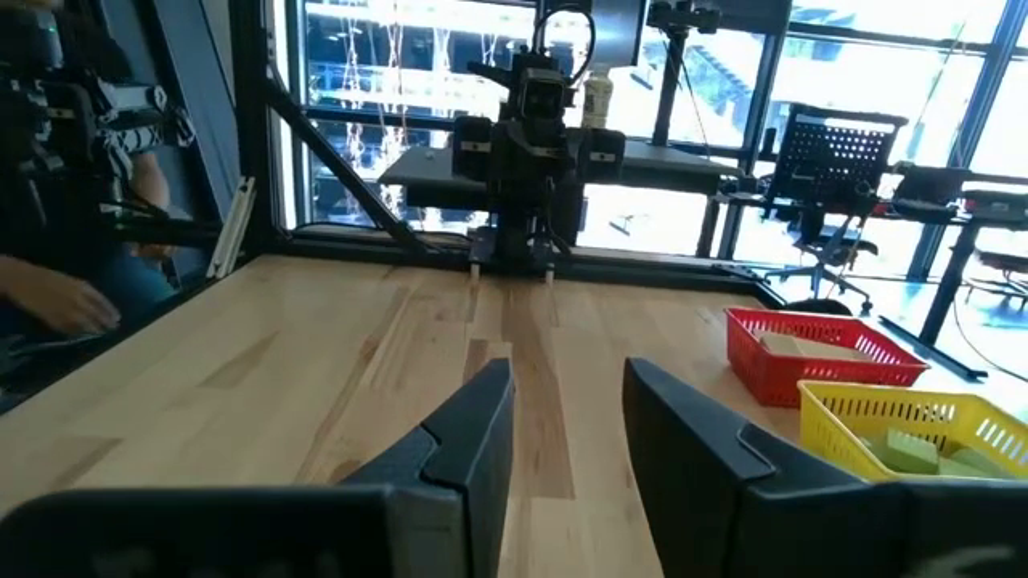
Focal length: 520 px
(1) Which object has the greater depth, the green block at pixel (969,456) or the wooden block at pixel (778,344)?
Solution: The wooden block is further away.
